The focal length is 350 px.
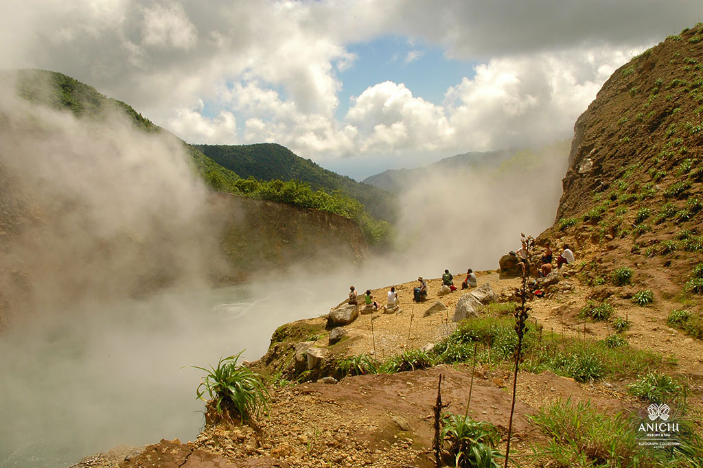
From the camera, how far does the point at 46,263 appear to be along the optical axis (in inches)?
865

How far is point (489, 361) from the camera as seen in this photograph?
6.55 m

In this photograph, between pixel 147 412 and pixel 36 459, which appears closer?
pixel 36 459

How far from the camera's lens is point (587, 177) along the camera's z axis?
1866 centimetres

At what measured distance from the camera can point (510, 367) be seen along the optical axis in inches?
242

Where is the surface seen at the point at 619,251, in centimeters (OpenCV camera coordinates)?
(860, 56, 1129)

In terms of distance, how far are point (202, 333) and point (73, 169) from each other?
16.0 m

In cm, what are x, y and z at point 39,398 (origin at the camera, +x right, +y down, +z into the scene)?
(-1169, 616, 1318)

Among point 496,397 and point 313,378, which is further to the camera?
point 313,378

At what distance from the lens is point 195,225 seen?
3006 centimetres

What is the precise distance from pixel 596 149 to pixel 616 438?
1998 centimetres

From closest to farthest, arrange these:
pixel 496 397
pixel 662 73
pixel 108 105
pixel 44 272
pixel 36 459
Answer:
pixel 496 397
pixel 36 459
pixel 662 73
pixel 44 272
pixel 108 105

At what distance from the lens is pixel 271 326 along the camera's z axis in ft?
67.4

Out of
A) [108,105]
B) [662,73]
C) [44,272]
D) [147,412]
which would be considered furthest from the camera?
[108,105]

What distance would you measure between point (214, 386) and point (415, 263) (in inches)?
1674

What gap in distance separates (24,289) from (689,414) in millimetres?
28467

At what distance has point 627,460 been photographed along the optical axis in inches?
131

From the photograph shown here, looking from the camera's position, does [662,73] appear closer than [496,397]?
No

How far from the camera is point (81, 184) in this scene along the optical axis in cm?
2473

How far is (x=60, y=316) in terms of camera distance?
2150 centimetres

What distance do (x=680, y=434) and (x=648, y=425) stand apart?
26cm

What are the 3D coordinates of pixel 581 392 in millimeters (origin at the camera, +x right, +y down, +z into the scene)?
(3395, 2339, 5199)

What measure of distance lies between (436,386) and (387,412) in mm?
1348
